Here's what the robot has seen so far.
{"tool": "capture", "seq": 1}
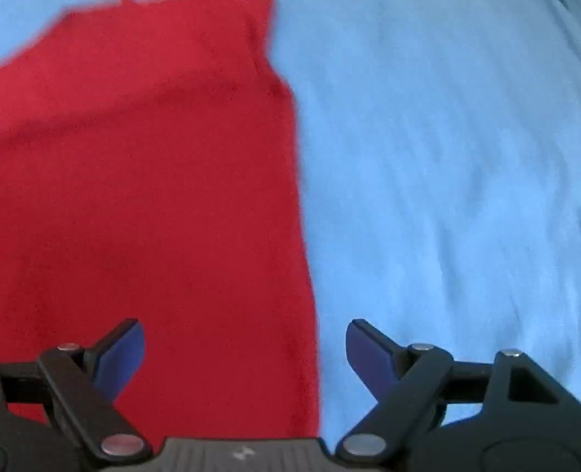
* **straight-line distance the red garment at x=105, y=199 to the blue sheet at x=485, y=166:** 29.0 cm
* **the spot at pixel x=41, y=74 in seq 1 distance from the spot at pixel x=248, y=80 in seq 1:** 24.8 cm
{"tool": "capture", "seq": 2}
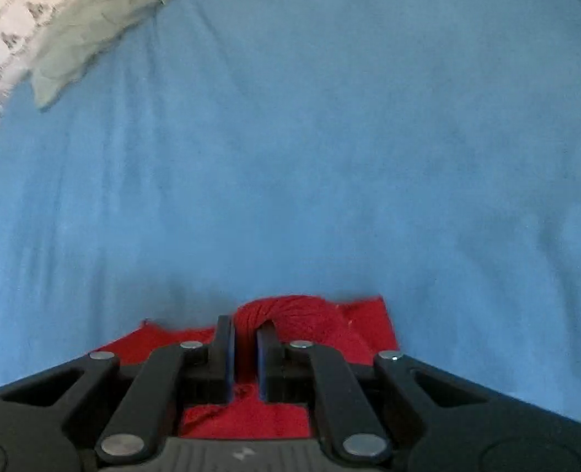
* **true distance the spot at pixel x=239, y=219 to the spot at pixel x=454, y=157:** 18.0 cm
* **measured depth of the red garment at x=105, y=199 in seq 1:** 29.5 cm
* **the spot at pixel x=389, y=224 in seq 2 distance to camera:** 28.3 cm
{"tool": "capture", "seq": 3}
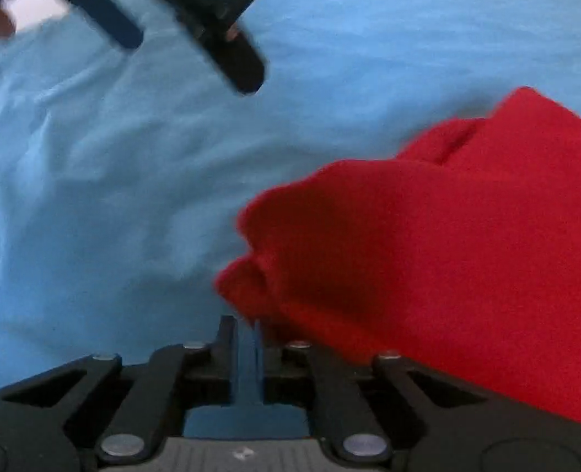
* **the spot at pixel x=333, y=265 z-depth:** 14.9 cm
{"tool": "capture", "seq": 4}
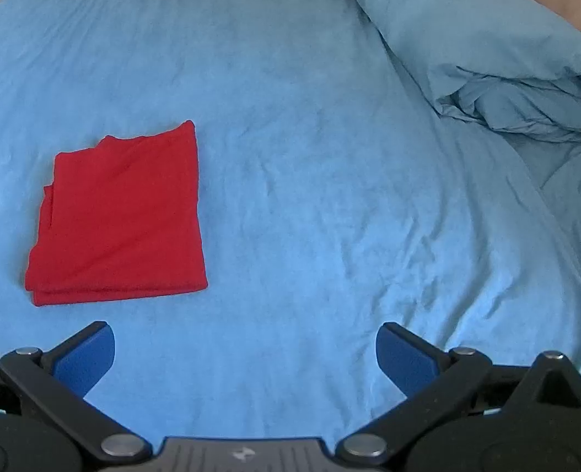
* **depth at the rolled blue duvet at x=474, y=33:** 69.7 cm
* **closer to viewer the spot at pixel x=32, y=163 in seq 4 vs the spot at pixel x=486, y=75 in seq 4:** The spot at pixel x=32, y=163 in seq 4
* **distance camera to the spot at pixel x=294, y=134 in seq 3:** 24.4 cm
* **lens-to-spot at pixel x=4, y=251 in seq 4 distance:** 51.0 cm
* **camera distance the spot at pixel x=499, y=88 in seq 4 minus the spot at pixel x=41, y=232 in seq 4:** 19.8 cm
